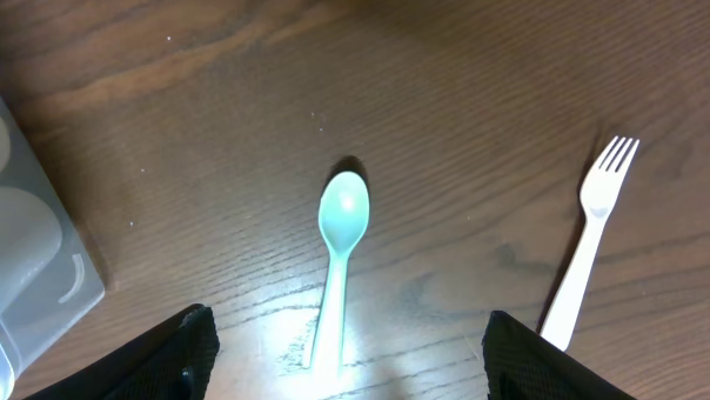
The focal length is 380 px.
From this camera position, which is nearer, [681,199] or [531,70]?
[531,70]

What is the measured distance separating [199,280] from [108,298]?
6.6 centimetres

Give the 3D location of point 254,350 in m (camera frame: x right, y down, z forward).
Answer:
(-0.073, 0.109, 0.275)

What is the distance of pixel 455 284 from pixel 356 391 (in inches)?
4.31

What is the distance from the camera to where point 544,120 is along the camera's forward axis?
0.820ft

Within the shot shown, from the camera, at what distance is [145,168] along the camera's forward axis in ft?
0.81

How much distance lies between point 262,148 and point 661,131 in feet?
0.86

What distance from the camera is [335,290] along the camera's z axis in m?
0.26

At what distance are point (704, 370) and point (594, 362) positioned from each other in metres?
0.08

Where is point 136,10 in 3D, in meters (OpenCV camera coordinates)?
(-0.133, -0.116, 0.227)

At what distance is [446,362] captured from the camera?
0.28 m

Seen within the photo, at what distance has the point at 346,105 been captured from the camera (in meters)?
0.24

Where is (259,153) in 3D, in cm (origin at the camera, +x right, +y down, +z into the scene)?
(-6.2, -3.0, 24.7)

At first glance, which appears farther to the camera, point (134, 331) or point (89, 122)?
point (134, 331)

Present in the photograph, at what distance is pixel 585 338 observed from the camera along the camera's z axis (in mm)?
282

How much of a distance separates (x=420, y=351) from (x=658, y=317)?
0.574 feet

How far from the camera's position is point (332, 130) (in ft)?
0.81

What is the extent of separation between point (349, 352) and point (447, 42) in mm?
221

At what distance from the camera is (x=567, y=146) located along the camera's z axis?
0.25 metres

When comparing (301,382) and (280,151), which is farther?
(301,382)

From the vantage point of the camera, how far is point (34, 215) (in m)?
0.22
